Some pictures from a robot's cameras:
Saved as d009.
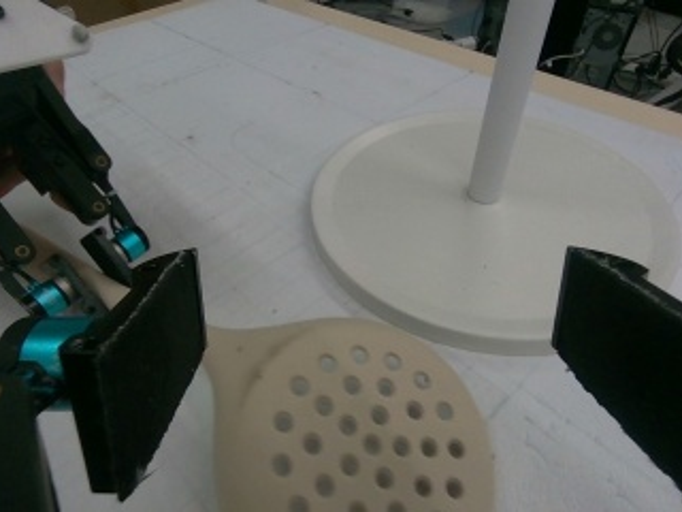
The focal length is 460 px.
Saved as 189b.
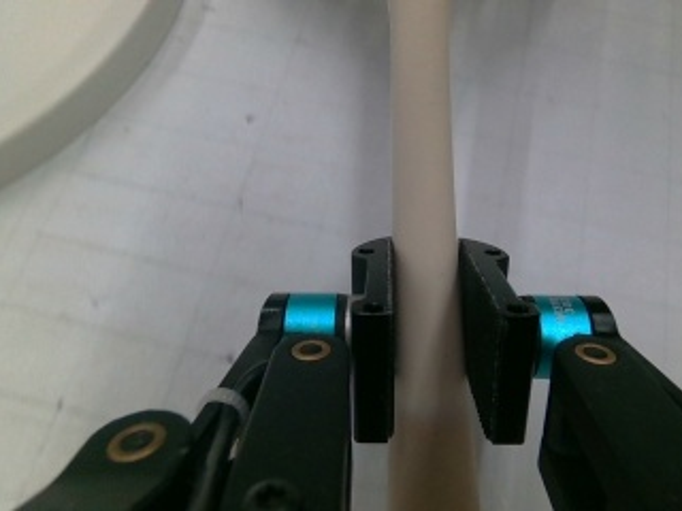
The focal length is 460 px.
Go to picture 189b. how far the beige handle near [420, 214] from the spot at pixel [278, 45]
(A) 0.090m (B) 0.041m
A

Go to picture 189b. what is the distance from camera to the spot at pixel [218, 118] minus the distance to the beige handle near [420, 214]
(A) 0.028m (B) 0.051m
B

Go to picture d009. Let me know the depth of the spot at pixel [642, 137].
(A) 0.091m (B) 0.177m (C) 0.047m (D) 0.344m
D

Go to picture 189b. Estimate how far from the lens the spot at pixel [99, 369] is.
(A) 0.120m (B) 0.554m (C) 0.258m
A

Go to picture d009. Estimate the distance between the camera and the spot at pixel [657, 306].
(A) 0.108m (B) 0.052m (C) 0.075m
C

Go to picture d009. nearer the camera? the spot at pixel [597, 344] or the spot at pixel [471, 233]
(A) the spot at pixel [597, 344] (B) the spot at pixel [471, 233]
A

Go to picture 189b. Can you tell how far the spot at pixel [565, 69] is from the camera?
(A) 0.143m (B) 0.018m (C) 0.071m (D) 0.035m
A

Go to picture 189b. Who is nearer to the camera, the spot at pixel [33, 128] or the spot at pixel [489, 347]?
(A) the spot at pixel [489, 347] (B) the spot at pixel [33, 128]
A

